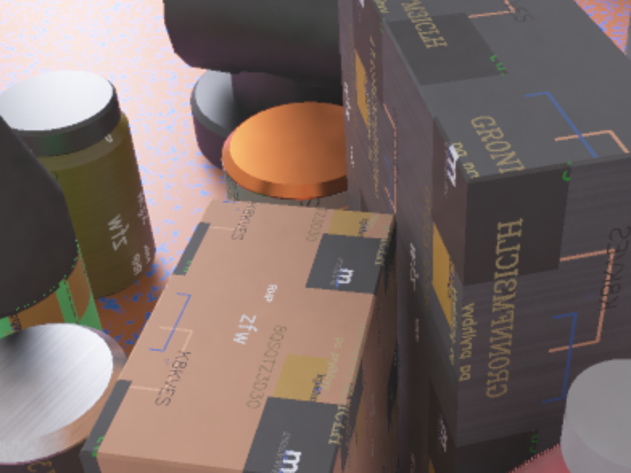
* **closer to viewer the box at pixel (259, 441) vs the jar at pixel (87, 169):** The box.
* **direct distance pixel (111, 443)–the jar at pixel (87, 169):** 250 millimeters.
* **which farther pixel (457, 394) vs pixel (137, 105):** Pixel (137, 105).
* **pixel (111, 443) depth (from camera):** 223 millimeters.
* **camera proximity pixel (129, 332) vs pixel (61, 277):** Pixel (61, 277).
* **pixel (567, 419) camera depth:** 197 millimeters.
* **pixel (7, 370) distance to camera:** 286 millimeters.
